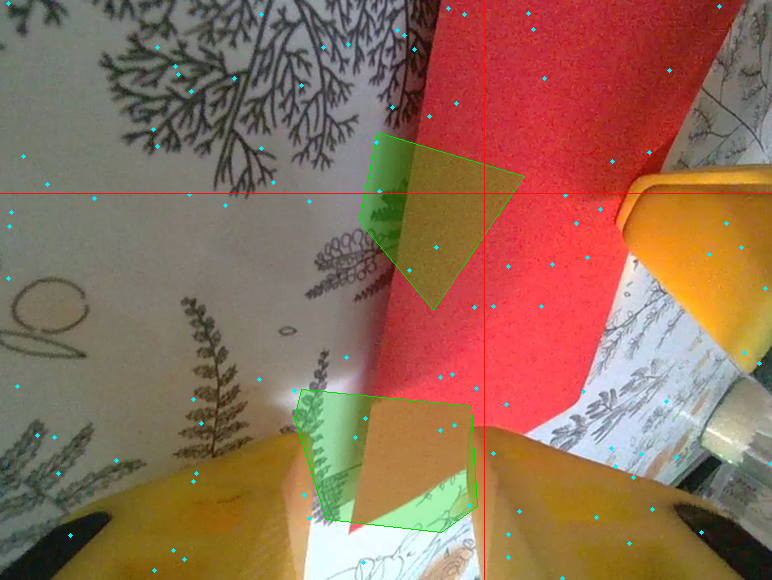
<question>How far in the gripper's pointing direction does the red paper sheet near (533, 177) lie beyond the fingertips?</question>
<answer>About 3.3 centimetres, forward only.</answer>
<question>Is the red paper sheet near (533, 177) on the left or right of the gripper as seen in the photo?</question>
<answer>right</answer>
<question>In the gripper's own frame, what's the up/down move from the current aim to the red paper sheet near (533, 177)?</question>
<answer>Just 4.3 centimetres up.</answer>
